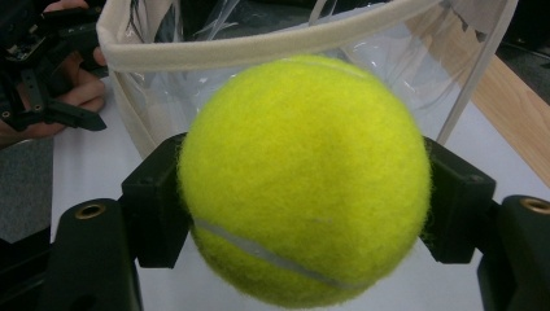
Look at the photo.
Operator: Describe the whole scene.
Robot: A fuzzy yellow-green tennis ball is held between the black jaws of a gripper, above a white surface. Behind it is a clear plastic bag or container with cream-colored fabric trim. A hand holding a black device is visible at the upper left, and a strip of wood-look surface shows at the right.
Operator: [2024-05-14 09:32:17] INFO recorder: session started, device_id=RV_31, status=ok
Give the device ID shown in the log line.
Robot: The device ID is RV_31.
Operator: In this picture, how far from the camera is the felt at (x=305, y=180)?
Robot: Approx. 6.2 centimetres
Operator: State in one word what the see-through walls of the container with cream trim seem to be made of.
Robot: Plastic
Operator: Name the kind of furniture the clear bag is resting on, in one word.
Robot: Table
